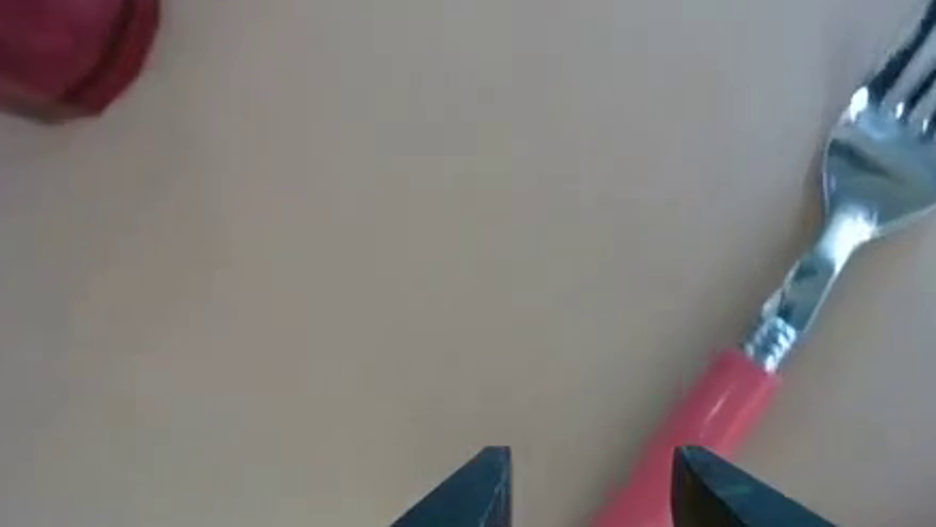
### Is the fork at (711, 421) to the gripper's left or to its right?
right

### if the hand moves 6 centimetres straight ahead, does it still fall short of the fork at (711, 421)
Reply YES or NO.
NO

